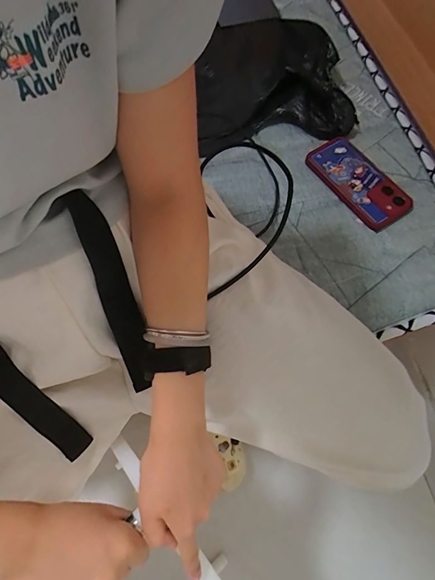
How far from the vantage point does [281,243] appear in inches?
19.26

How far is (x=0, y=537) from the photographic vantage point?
0.795 ft

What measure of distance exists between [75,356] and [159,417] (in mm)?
100

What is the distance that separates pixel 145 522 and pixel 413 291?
423 mm

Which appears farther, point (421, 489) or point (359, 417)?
point (421, 489)

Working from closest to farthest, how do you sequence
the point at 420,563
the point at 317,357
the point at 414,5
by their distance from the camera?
the point at 317,357 → the point at 414,5 → the point at 420,563

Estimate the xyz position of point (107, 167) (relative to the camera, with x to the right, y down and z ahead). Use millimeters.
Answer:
(-87, -98, 270)

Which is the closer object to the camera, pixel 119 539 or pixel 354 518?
pixel 119 539

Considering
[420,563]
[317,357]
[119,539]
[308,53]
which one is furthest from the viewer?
[420,563]

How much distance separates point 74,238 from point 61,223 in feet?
0.047

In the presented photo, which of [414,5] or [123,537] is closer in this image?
[123,537]

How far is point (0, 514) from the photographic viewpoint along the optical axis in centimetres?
25.0

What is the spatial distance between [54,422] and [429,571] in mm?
781

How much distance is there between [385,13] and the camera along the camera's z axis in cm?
55.4

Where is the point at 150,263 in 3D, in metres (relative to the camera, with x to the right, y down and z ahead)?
(-0.058, -0.023, 0.292)

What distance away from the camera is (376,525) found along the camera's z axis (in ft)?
2.306

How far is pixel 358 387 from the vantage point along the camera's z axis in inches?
14.41

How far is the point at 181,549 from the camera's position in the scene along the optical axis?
295 millimetres

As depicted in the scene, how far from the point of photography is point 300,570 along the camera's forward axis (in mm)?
681

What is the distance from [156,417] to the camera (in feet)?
0.953

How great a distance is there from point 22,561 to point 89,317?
185mm

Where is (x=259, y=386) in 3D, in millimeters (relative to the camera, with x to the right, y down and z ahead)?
(45, 103, 362)

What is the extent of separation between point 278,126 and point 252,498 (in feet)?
2.406
